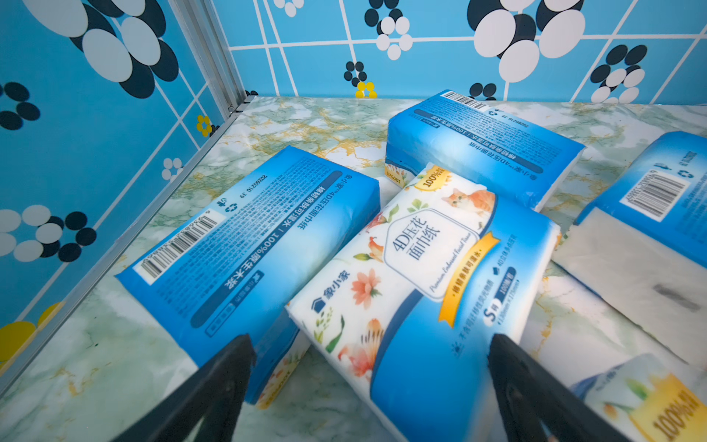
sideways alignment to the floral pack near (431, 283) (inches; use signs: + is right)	+1.2
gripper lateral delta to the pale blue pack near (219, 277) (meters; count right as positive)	-0.073
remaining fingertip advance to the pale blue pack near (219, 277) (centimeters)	3.4
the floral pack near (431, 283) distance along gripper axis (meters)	0.027
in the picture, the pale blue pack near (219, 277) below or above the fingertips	above
